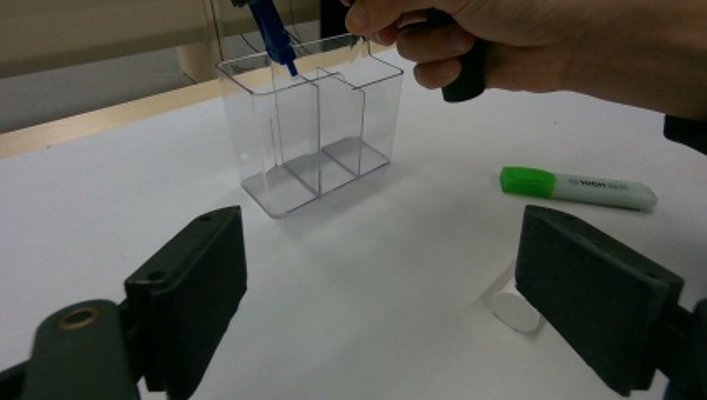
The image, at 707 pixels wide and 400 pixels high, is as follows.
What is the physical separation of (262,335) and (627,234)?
0.921 ft

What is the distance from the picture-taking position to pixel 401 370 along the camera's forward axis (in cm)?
19.1

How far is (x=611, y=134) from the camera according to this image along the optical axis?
401 mm

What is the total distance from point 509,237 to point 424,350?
0.118 metres

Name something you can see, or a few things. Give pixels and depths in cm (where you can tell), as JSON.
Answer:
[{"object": "clear plastic organiser", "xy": [312, 125]}, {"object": "green-capped highlighter", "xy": [577, 187], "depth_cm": 29.5}, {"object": "small white disc", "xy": [516, 310], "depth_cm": 20.5}]

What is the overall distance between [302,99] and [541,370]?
20.8cm

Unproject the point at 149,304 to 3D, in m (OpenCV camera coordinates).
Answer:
(-0.035, 0.018, 0.062)

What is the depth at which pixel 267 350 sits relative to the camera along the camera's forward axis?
0.197 m

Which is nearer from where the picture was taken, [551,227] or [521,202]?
[551,227]

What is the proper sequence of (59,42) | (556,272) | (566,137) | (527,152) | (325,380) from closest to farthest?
(556,272)
(325,380)
(527,152)
(566,137)
(59,42)

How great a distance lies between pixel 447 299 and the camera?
0.227 metres

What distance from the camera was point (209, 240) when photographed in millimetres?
79

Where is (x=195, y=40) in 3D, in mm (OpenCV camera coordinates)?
(-675, -687, 1553)

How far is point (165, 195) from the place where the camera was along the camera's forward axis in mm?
289

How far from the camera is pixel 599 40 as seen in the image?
0.163 meters

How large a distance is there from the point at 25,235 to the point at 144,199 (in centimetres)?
7.7

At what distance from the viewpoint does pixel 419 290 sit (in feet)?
0.757

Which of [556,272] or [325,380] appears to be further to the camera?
[325,380]
